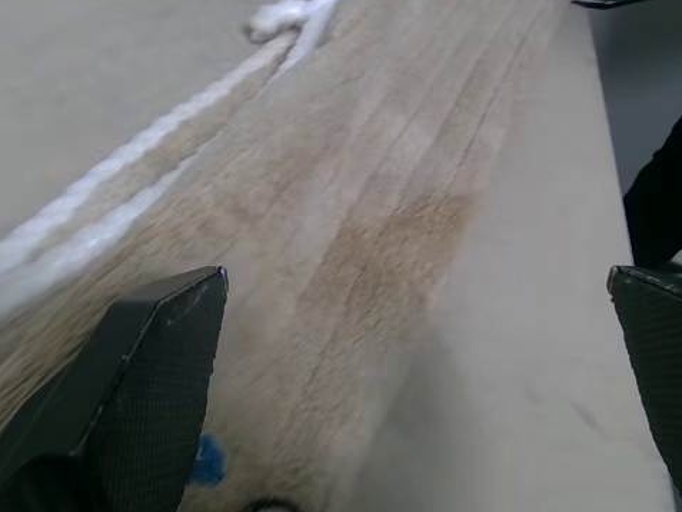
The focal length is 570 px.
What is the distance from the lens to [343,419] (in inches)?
4.69

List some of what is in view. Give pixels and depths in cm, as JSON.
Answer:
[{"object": "towel", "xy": [379, 180], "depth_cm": 16.1}]

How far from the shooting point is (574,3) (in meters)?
0.30

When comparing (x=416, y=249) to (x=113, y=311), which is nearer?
(x=113, y=311)

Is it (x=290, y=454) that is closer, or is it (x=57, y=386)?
(x=57, y=386)

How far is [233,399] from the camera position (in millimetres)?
106

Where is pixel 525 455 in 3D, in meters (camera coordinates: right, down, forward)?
(0.045, 0.049, 0.137)

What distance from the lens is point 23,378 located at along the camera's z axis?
0.09m

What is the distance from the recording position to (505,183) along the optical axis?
19.7cm

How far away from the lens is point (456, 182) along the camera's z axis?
180mm

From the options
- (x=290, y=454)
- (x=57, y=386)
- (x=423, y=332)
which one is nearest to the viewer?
(x=57, y=386)

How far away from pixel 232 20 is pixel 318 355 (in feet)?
0.51

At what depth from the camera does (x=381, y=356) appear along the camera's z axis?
132 mm

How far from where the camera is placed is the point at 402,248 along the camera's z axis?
15.1cm

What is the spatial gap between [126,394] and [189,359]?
0.02m

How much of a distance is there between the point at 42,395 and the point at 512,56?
0.768 feet

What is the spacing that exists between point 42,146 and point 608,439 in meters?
0.17

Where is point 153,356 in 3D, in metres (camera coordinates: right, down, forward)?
(-0.023, 0.013, 0.072)
